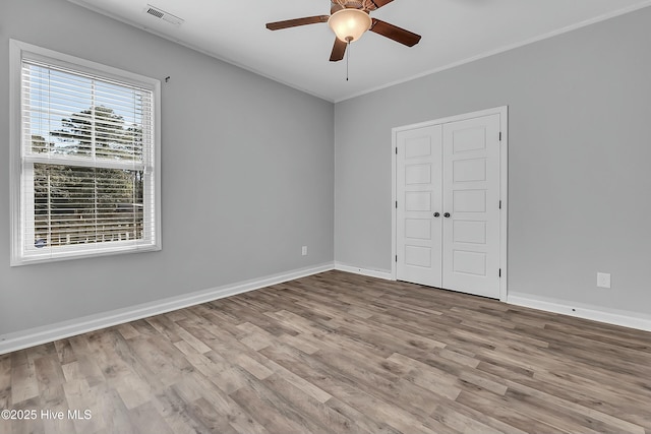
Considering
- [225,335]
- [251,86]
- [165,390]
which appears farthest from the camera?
[251,86]

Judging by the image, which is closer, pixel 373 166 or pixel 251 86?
pixel 251 86

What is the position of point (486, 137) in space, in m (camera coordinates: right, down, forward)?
(1.90, -0.93, 3.49)

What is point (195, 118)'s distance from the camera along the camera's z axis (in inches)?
131

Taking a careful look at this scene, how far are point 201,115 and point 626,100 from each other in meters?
4.20

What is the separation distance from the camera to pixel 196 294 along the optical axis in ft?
11.0

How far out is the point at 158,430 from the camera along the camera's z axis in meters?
1.47

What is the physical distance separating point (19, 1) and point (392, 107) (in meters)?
3.90

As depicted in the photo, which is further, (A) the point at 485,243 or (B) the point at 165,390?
(A) the point at 485,243

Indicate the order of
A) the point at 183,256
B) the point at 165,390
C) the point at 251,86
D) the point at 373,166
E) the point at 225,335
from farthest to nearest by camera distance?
1. the point at 373,166
2. the point at 251,86
3. the point at 183,256
4. the point at 225,335
5. the point at 165,390

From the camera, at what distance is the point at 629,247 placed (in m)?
2.70

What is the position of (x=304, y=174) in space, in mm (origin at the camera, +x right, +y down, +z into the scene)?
(-324, -664, 4613)

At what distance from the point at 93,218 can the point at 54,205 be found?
0.28m

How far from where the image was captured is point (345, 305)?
10.8 feet

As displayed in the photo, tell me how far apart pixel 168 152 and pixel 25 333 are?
191 centimetres

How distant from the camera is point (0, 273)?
7.32 ft

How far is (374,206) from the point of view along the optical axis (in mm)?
4574

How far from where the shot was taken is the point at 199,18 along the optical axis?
2803mm

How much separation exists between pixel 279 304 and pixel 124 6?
3.18 meters

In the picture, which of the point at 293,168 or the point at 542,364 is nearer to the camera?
the point at 542,364

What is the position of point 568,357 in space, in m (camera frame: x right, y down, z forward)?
(1.77, 1.03, 2.17)

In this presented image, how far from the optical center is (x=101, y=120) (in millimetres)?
2686

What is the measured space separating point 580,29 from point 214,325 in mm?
4524
